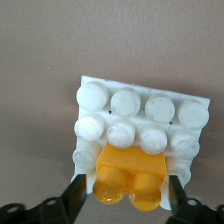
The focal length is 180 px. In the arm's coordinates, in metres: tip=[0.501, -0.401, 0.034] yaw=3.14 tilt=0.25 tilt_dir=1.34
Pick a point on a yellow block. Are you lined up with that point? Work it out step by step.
Yellow block: pixel (131, 179)
Where the gripper would land: (127, 182)
Offset right in the image ≈ 0.004 m
Offset up in the image ≈ 0.007 m
Image right, in the arm's axes = (cos(yaw), sin(yaw)) = (cos(3.14), sin(3.14)) = (-1.000, 0.002)
Image up, in the arm's axes = (-sin(yaw), cos(yaw)) = (-0.002, -1.000)
Move = offset right * image right + offset up * image up = 0.004 * (-1.000, 0.002) + 0.007 * (-0.002, -1.000) = (-0.004, -0.007) m
Target = tip + move = (0.501, -0.401) + (-0.004, -0.007) = (0.497, -0.408) m
Length of the move = sqrt((-0.004)^2 + (-0.007)^2) = 0.008 m
Lined up (within 0.02 m)? 0.008 < 0.02, so yes
